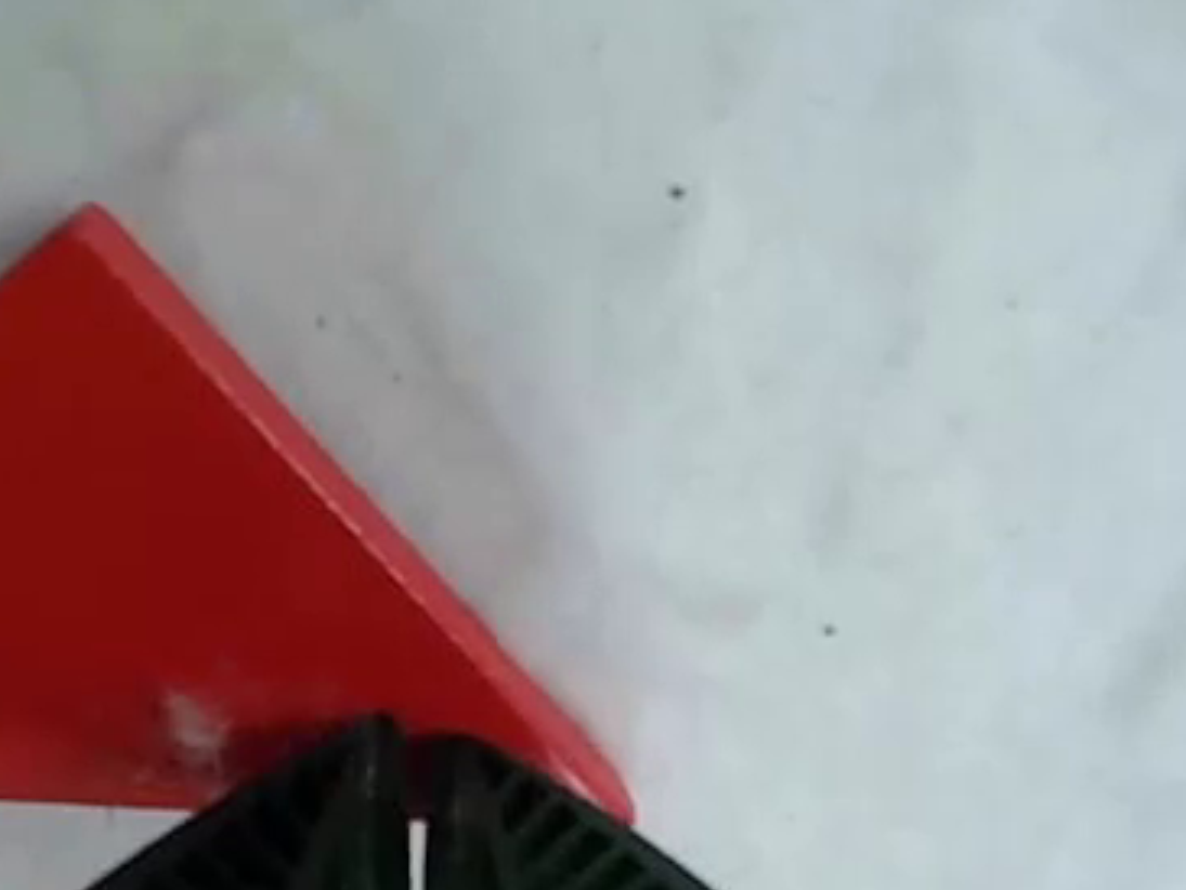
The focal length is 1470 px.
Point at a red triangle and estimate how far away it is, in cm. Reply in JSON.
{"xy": [60, 576], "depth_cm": 12.0}
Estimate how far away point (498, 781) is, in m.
0.119
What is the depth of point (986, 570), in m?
0.129
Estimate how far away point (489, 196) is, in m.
0.117
